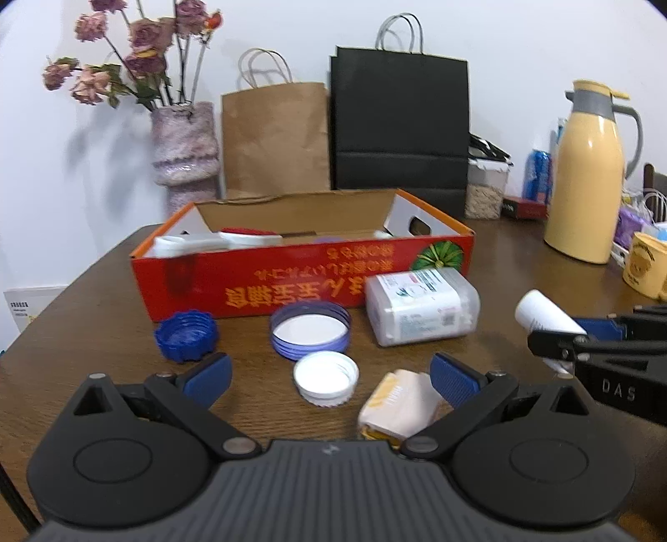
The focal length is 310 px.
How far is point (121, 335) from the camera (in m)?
0.25
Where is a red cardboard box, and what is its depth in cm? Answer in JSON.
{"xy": [313, 266], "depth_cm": 26.7}
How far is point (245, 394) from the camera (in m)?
0.20
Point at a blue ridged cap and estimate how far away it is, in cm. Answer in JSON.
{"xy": [186, 335], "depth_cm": 23.8}
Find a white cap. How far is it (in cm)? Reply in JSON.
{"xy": [325, 377], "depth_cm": 19.3}
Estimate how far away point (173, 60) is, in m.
0.48
